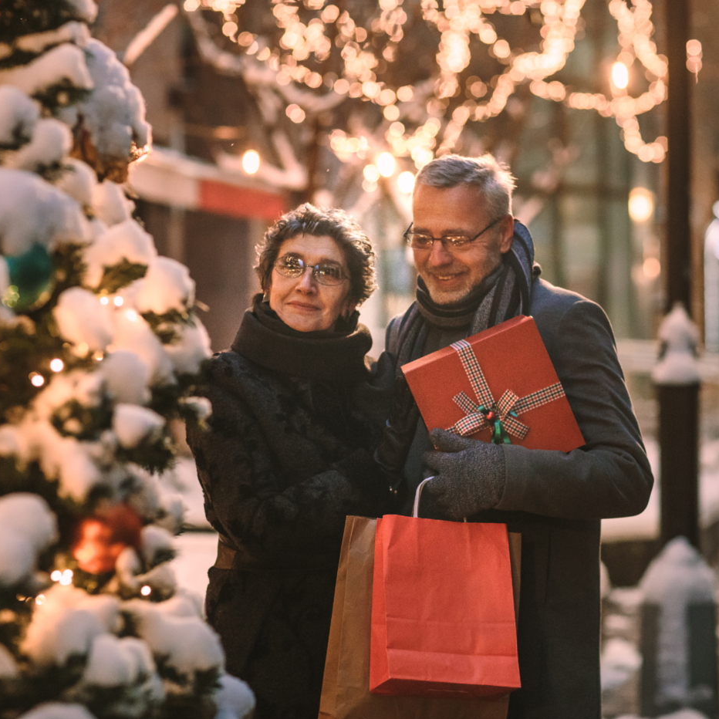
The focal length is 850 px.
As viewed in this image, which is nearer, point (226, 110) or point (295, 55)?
point (295, 55)

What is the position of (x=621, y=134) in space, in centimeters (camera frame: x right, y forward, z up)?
(537, 1749, 461)

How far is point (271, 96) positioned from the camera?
28.2ft

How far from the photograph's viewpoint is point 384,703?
6.30ft

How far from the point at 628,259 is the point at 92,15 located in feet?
58.5

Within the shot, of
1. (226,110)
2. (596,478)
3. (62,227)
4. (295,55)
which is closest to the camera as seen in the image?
(62,227)

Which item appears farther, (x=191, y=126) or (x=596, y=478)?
(x=191, y=126)

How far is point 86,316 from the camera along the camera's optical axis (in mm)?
1334

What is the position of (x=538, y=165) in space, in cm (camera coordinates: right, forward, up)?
(340, 1622, 369)

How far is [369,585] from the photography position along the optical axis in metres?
1.95

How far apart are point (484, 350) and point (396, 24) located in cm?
506

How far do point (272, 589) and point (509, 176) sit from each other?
1.31 m

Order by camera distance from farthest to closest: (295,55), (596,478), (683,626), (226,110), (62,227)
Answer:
(226,110)
(295,55)
(683,626)
(596,478)
(62,227)

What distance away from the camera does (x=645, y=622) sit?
4.60 metres

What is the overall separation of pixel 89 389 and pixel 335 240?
1.13 meters

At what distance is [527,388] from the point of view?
2.09 m

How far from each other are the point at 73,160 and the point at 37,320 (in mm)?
279

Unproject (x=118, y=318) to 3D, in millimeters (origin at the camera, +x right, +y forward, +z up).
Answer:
(-406, 1439, 68)

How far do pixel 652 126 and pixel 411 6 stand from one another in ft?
37.0

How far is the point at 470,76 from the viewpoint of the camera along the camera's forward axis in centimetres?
839

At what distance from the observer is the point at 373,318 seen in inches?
437

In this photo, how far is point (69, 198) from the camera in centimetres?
134

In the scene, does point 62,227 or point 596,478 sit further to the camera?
point 596,478
